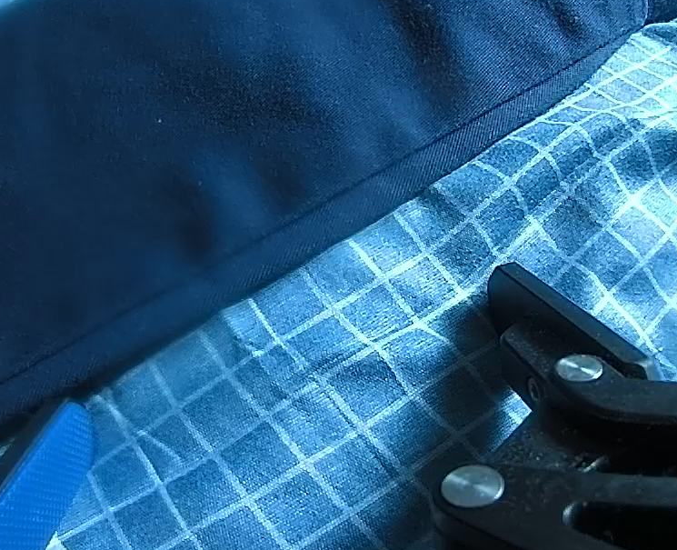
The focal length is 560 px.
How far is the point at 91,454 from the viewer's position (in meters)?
0.110

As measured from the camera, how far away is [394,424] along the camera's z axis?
0.377 feet

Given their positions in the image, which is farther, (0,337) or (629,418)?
(0,337)

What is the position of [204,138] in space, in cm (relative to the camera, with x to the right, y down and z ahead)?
(-3.6, -3.6, 14.3)

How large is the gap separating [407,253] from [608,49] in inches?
4.45

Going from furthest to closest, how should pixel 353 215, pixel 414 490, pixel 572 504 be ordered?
pixel 353 215 → pixel 414 490 → pixel 572 504

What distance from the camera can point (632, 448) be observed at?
73 mm

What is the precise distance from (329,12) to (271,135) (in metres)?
0.050

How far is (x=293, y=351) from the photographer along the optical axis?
12.4 centimetres

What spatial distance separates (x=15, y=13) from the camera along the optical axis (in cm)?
16.1

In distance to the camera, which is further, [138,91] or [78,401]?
[138,91]

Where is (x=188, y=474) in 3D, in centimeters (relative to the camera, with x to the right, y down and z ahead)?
(-3.1, 4.2, 11.0)

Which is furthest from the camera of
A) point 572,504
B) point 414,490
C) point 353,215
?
point 353,215

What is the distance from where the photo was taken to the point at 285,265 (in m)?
0.133

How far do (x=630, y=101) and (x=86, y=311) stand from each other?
0.168 meters

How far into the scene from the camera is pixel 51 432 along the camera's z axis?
0.096 metres

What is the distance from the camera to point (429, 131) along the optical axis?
5.82 inches

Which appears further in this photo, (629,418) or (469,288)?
(469,288)

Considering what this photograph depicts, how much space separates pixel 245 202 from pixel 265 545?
8.0 cm

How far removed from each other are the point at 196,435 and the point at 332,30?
12.1 cm

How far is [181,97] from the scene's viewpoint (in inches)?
5.80

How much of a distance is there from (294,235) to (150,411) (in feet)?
0.176

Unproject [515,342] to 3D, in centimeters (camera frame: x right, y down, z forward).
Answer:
(3.4, 1.3, 10.5)
